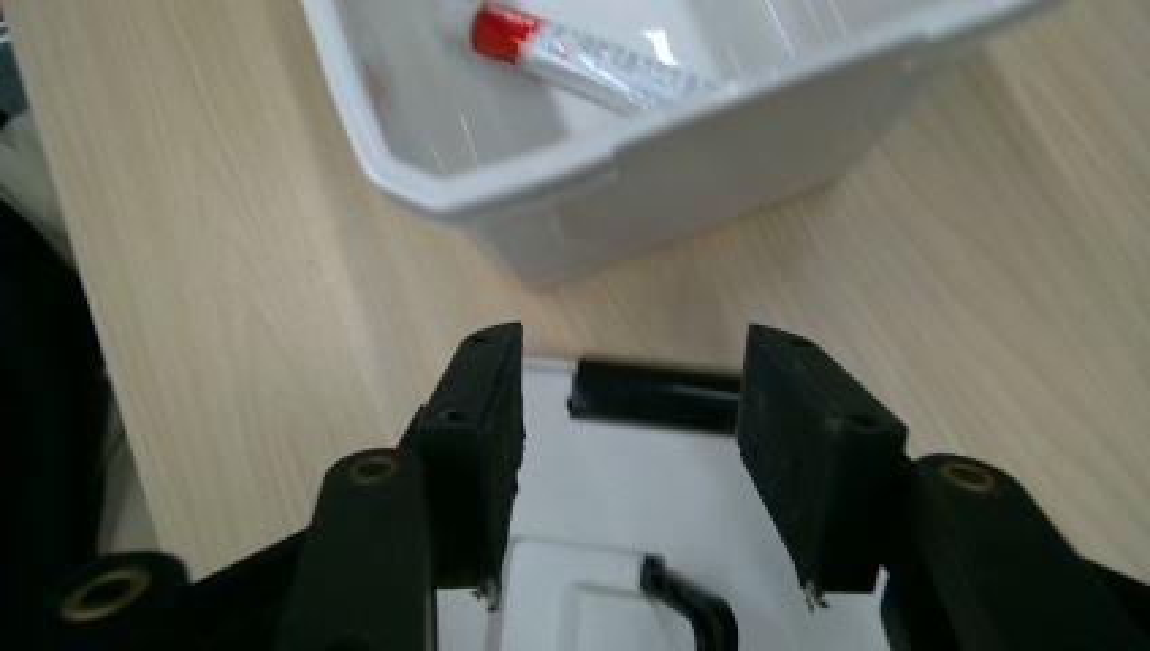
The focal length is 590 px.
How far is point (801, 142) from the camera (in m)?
0.177
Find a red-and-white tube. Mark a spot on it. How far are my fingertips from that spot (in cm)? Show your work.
Where the fingertips would meet: pixel (620, 370), depth ≈ 11.2 cm
Red-and-white tube: pixel (619, 77), depth ≈ 25.0 cm
Ahead = object depth − fingertip depth = 25.0 − 11.2 = 13.8 cm
Right of the fingertips ≈ 1.1 cm
Down from the fingertips ≈ -11.5 cm
Straight-line distance = √(ahead² + right² + down²) = √(13.8² + 1.1² + (-11.5)²) = 18.0 cm
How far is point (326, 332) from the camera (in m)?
0.258
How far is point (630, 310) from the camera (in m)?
0.252
